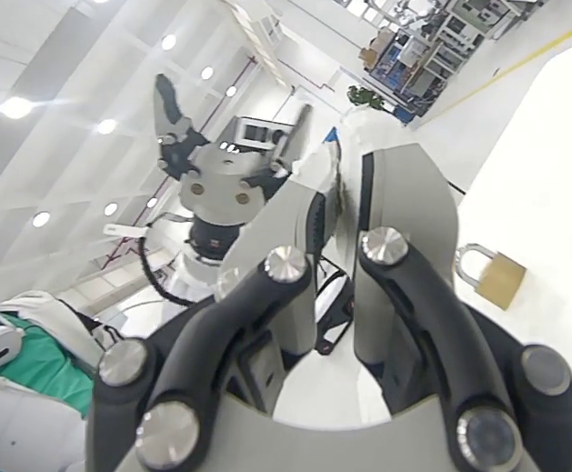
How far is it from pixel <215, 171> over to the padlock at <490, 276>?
26.7cm
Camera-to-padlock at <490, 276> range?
40.0cm
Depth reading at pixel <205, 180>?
38.7cm
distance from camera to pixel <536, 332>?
33.7cm
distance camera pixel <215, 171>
38.2cm
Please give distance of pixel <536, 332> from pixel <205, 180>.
29.3cm
